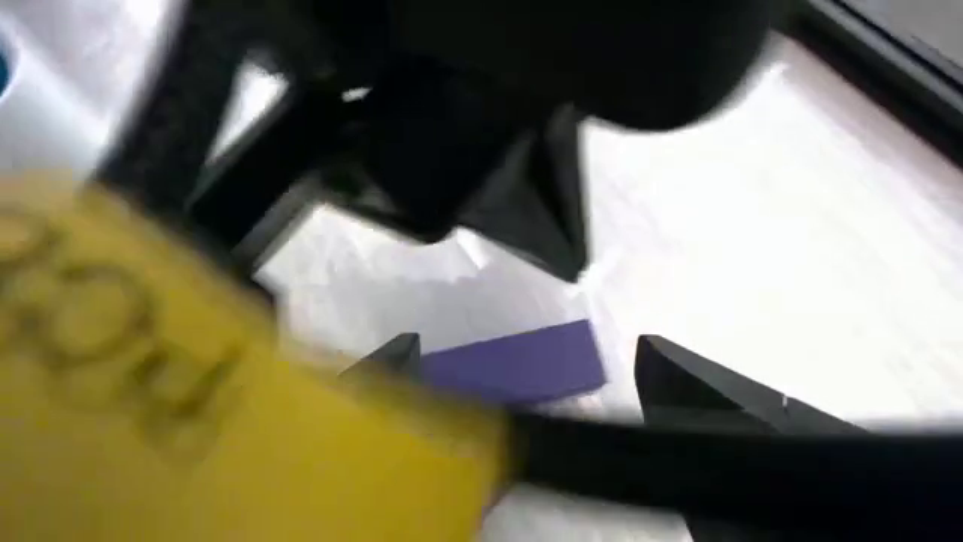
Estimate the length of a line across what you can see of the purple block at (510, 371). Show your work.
True span ≈ 6.2 cm
Opposite edges: (440, 387), (597, 353)
Span in pixels = √((597 - 440)² + (387 - 353)²) = 161 px
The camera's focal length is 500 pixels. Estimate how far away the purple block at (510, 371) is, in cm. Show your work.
Depth = focal length × true span / span in pixels = 500 × 6.2 / 161 = 19.3 cm
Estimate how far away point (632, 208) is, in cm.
21.3
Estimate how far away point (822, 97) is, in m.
0.228
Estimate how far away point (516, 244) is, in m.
0.145
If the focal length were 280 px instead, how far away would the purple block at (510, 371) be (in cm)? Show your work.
Depth = focal length × true span / span in pixels = 280 × 6.2 / 161 = 10.8 cm
